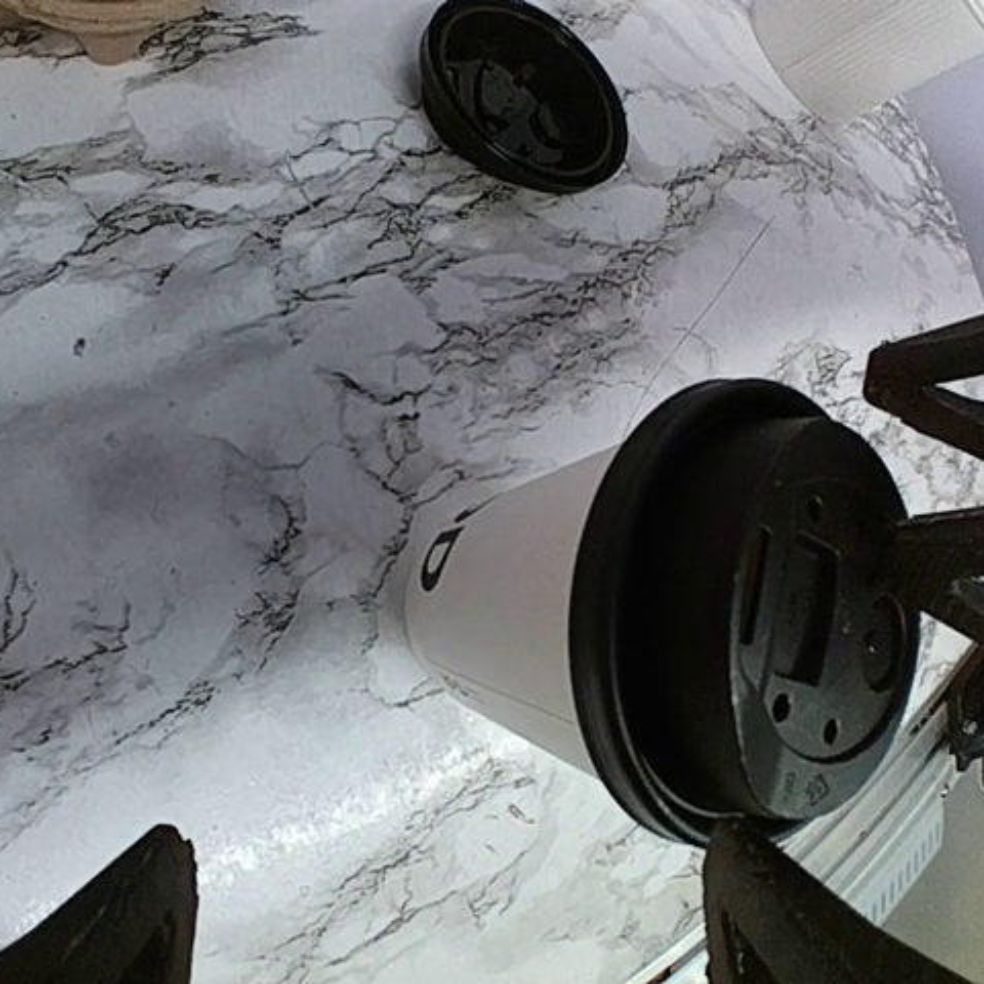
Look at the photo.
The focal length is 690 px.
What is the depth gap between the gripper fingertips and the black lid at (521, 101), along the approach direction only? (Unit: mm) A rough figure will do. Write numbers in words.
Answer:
two hundred twenty-one millimetres
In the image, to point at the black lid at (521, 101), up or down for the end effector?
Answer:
up
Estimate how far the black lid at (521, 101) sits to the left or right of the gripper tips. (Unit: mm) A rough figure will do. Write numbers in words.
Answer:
right thirty millimetres
